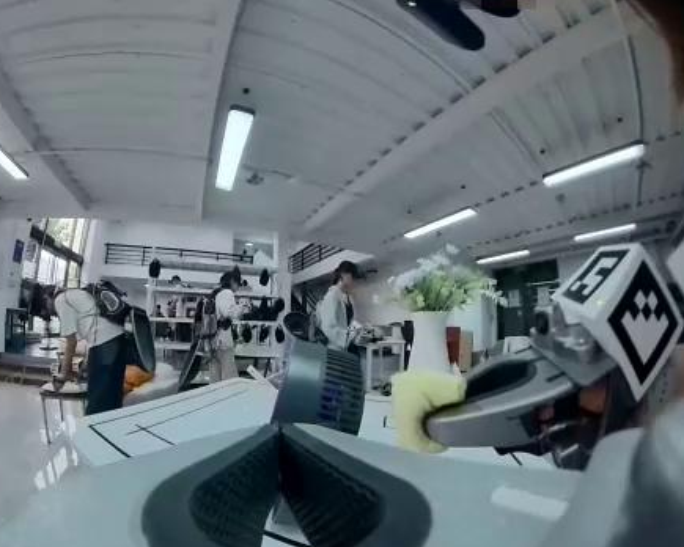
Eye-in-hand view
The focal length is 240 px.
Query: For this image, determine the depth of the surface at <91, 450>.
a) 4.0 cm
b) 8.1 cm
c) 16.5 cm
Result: c
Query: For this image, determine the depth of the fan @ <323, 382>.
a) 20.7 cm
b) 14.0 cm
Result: a
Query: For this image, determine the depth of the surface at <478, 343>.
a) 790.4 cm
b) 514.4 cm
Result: b
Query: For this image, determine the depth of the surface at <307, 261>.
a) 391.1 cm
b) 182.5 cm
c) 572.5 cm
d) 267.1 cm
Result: c
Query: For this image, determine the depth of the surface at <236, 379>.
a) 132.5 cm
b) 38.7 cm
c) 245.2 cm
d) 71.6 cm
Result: d
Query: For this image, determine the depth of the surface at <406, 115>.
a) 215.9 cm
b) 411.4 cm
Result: a
